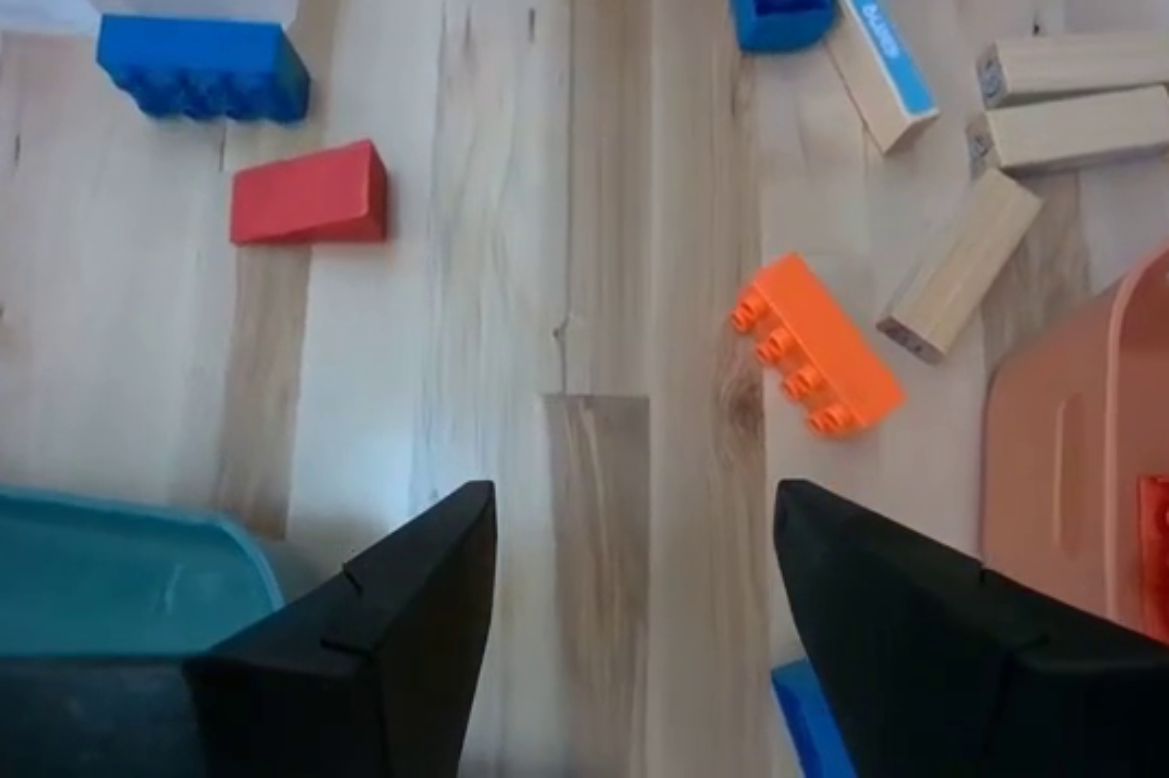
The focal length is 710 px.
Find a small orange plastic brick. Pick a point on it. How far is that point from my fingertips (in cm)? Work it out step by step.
Where the fingertips would meet: at (634, 517), depth ≈ 11.0 cm
Small orange plastic brick: at (811, 344), depth ≈ 23.9 cm
Forward = object depth - fingertip depth = 23.9 - 11.0 = 12.9 cm
Right of the fingertips ≈ 7.2 cm
Down from the fingertips ≈ -3.6 cm
Straight-line distance = √(forward² + right² + down²) = √(12.9² + 7.2² + (-3.6)²) = 15.2 cm
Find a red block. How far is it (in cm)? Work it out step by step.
Position in the image: (309, 198)
Edges: (306, 155), (309, 242)
Apparent span = √((309 - 306)² + (242 - 155)²) = 87 px
Physical span ≈ 3.2 cm
Depth = focal length · physical span / apparent span = 710 · 3.2 / 87 = 26.1 cm
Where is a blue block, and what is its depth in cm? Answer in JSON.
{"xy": [203, 70], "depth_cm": 24.9}
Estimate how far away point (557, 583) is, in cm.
25.4
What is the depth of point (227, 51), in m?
0.249
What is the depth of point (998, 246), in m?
0.265
